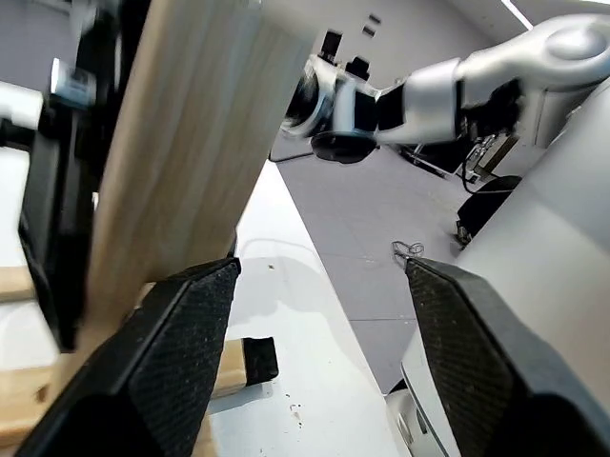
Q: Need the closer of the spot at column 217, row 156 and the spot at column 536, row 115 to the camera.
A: spot at column 217, row 156
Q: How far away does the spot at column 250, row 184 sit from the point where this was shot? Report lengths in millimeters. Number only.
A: 102
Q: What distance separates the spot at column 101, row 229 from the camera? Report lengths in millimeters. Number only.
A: 83
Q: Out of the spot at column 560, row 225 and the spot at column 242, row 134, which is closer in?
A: spot at column 242, row 134
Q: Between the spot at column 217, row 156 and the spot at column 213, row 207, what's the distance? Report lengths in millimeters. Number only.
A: 17
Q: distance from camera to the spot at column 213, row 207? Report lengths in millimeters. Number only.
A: 99
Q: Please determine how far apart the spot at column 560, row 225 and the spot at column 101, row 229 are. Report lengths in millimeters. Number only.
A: 244
